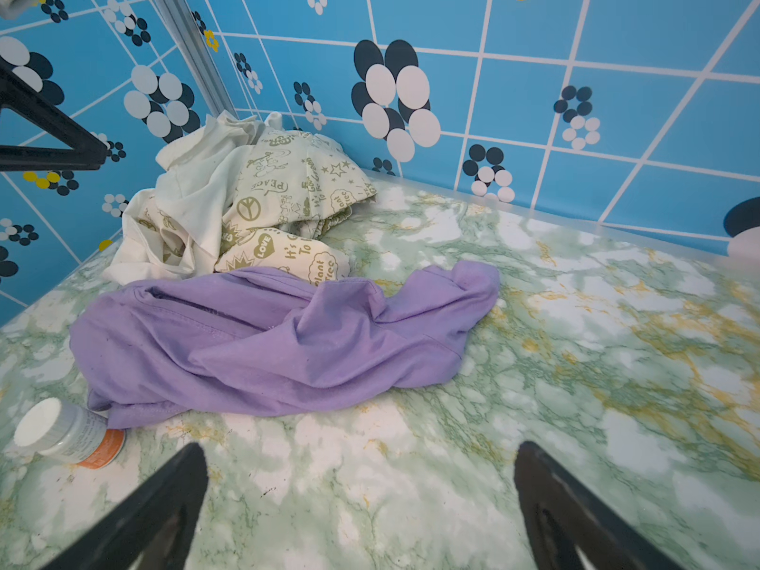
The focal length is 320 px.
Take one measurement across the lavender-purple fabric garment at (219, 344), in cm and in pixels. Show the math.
Real span ≈ 44.3 cm
Edges: (75, 356), (474, 325)
Span in pixels = √((474 − 75)² + (356 − 325)²) = 400 px
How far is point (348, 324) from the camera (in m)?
0.334
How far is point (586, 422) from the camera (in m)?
0.275
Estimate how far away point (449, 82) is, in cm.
42.9
